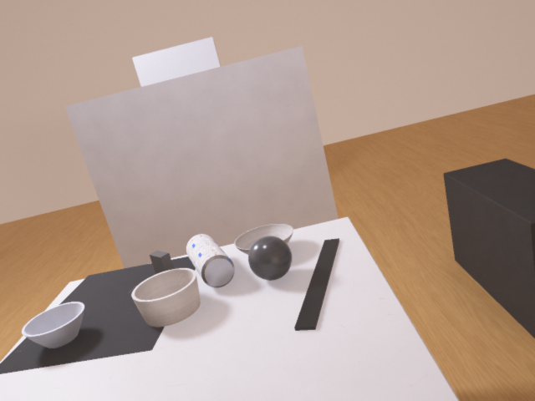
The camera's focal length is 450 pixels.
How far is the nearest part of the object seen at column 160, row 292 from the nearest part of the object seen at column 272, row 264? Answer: 79 millimetres
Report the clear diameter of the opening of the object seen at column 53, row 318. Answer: 81 millimetres
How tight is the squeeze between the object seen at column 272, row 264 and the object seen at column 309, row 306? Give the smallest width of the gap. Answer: 35 millimetres
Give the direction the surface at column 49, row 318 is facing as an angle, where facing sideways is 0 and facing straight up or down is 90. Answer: 29 degrees
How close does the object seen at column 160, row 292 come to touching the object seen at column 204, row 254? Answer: 11 millimetres
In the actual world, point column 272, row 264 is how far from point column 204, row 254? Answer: 123 millimetres
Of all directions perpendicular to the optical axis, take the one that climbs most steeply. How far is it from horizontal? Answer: 74 degrees
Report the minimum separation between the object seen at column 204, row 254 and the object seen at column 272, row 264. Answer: 28 millimetres
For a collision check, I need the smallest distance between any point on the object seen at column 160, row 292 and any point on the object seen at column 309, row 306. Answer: 159 millimetres
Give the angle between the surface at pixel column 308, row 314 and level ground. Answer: 0 degrees
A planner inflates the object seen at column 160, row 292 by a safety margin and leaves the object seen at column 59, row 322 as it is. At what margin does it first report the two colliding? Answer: 78 millimetres
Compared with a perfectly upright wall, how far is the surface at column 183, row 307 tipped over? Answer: 9 degrees
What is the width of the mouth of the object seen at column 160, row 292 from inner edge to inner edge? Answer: 87 millimetres
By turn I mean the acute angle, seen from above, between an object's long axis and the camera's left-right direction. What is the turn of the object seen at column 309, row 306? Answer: 75 degrees
